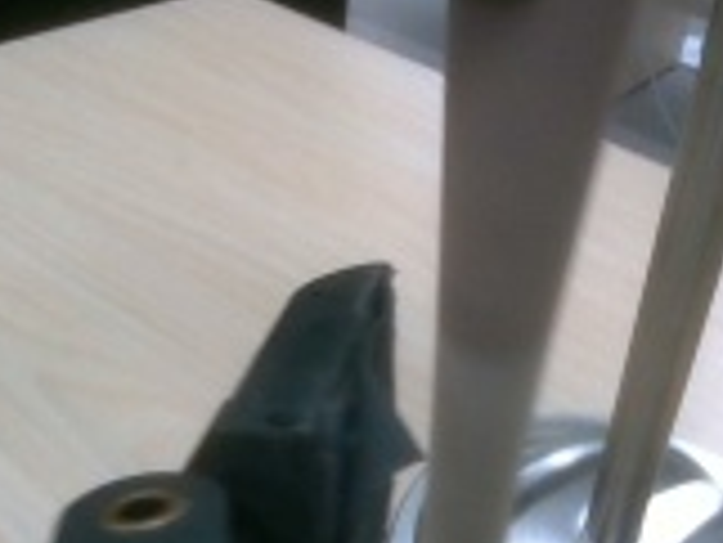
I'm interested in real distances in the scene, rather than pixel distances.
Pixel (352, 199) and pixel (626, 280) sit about 150mm from each other.
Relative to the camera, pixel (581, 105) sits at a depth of 109mm.
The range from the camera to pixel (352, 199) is 523mm.
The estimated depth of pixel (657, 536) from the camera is 335mm.
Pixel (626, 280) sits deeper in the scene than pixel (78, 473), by 102mm.
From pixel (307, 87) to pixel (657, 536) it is 387mm.
